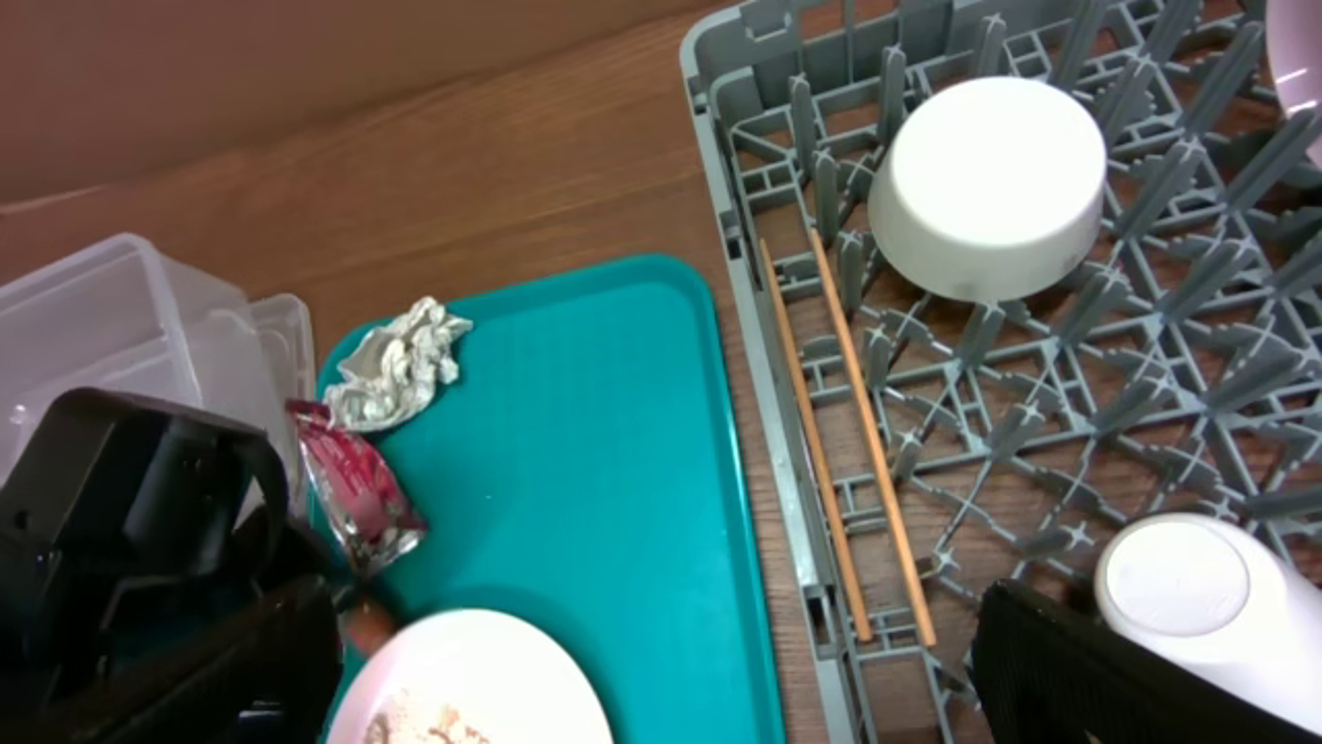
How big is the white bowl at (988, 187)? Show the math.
Real span ≈ 11.3 cm
Opposite edges: (969, 300), (1006, 77)
Apparent span = √((1006 − 969)² + (300 − 77)²) = 226 px
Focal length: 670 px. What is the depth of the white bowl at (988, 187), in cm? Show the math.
Depth = focal length × real span ÷ apparent span = 670 × 11.3 ÷ 226 = 33.5 cm
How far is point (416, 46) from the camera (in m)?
0.556
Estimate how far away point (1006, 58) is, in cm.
38.8
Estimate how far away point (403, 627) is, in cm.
43.2
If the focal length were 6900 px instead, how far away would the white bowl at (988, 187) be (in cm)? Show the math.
Depth = focal length × real span ÷ apparent span = 6900 × 11.3 ÷ 226 = 345.0 cm
